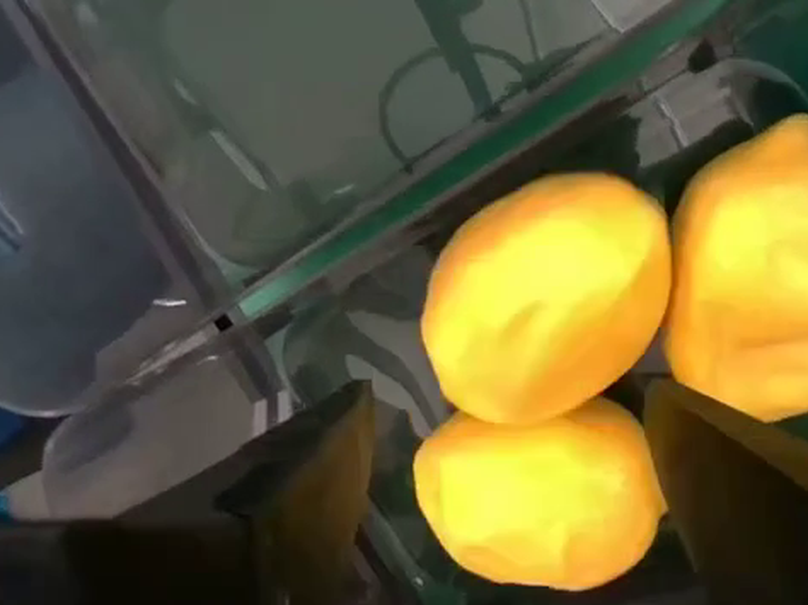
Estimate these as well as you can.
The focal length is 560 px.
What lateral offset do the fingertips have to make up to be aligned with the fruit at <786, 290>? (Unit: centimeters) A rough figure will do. Right 6 cm.
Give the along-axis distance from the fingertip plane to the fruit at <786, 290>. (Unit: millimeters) Approx. 13 mm.
